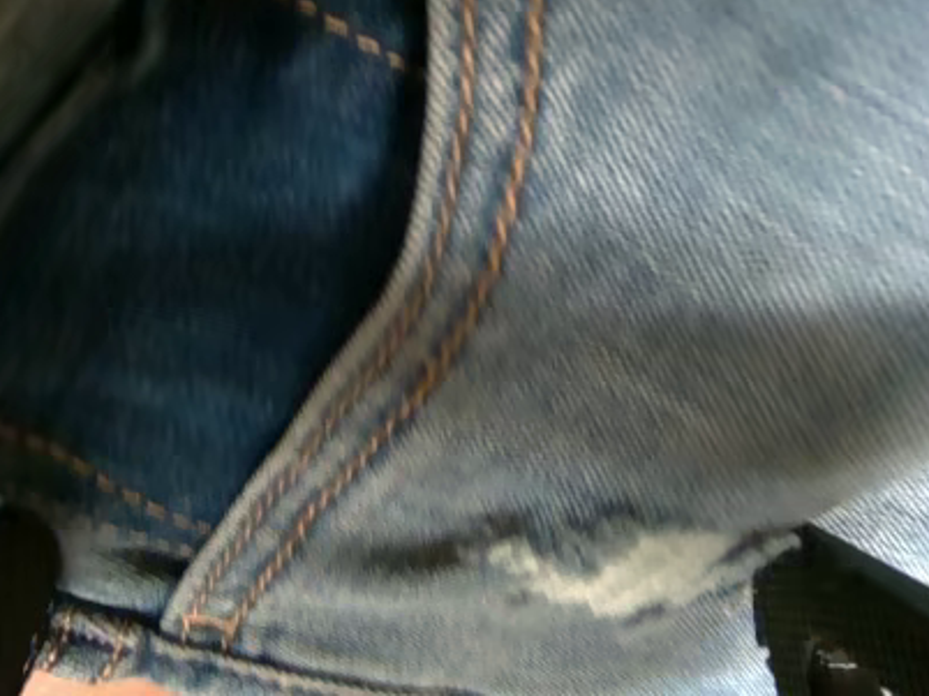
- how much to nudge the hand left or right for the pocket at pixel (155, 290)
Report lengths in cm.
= left: 3
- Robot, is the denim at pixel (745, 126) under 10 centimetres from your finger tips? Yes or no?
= Yes
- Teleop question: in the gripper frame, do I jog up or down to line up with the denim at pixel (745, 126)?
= up
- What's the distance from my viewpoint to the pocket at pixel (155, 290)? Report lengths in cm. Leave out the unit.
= 8
